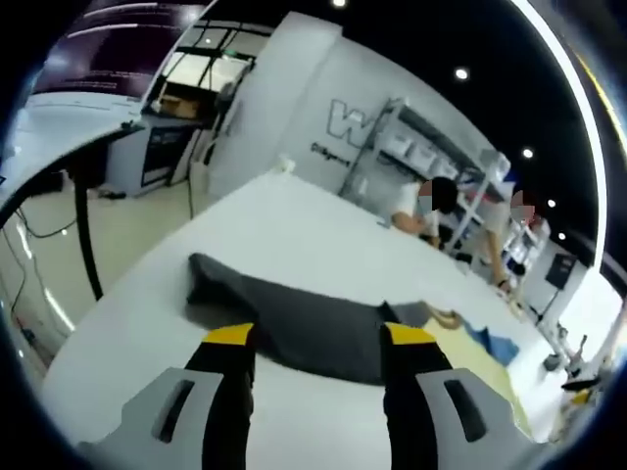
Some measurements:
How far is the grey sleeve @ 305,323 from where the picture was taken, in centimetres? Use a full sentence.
Measured from the camera, the grey sleeve @ 305,323 is 21.2 cm away.
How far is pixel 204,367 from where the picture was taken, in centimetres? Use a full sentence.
Measured from the camera, pixel 204,367 is 6.2 cm away.
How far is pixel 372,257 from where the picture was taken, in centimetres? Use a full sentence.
Measured from the camera, pixel 372,257 is 50.1 cm away.
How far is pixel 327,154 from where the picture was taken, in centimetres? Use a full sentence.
Measured from the camera, pixel 327,154 is 251.6 cm away.
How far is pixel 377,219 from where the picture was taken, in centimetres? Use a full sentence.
Measured from the camera, pixel 377,219 is 94.4 cm away.
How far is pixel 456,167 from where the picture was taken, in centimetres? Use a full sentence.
Measured from the camera, pixel 456,167 is 258.4 cm away.
